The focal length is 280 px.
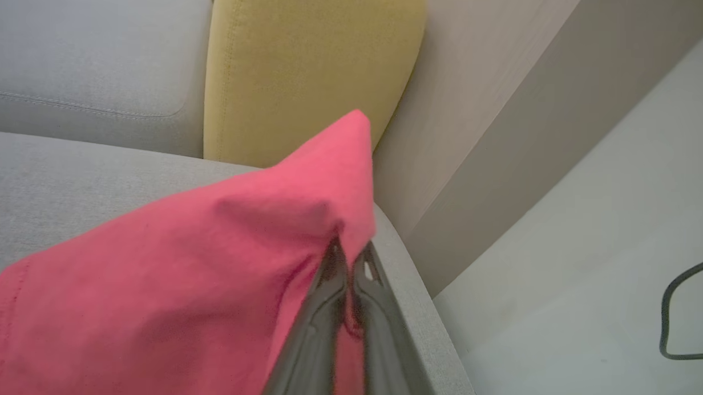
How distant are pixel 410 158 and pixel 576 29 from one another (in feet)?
0.856

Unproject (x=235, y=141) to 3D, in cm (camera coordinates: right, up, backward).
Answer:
(-18.9, 9.2, -46.5)

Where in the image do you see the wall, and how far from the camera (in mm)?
[495,138], 380 mm

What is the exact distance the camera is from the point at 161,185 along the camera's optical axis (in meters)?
0.314

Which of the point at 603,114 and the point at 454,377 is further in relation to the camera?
the point at 603,114

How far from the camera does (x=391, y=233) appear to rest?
0.455m

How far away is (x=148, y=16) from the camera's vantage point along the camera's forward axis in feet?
2.441

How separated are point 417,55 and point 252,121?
28.1cm

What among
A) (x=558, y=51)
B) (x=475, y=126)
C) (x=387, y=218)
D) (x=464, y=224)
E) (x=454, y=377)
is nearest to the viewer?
(x=454, y=377)

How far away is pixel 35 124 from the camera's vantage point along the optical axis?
0.391 meters

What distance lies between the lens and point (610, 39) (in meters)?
0.314

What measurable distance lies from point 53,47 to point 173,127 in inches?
9.30

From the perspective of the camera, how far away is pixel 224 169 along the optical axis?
398 mm

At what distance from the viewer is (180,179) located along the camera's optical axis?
338 mm

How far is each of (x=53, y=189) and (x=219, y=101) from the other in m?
0.245

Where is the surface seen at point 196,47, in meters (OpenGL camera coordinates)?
(-0.403, 0.389, -0.747)

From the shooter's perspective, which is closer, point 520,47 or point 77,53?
point 520,47

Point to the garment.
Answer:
(181,268)

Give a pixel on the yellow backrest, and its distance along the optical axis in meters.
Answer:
(301, 69), 0.417 meters

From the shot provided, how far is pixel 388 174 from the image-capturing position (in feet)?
1.783
